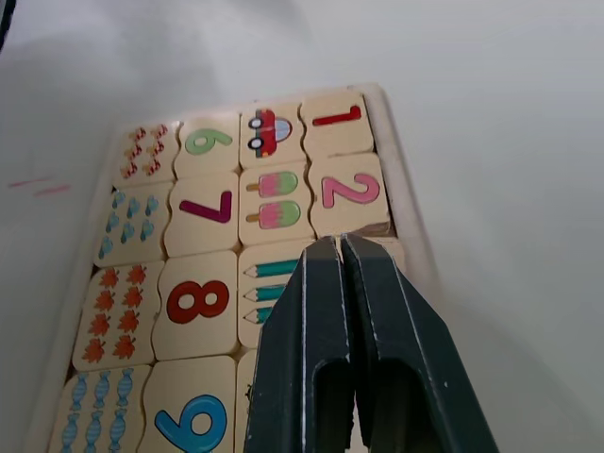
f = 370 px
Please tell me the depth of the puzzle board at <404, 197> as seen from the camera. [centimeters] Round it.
approximately 14 centimetres
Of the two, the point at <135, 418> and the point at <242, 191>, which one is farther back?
the point at <242, 191>
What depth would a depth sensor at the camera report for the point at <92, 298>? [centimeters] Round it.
approximately 13 centimetres
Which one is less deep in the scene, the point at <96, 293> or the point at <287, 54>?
the point at <96, 293>
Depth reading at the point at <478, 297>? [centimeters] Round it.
approximately 12 centimetres
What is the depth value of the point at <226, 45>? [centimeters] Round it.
approximately 21 centimetres
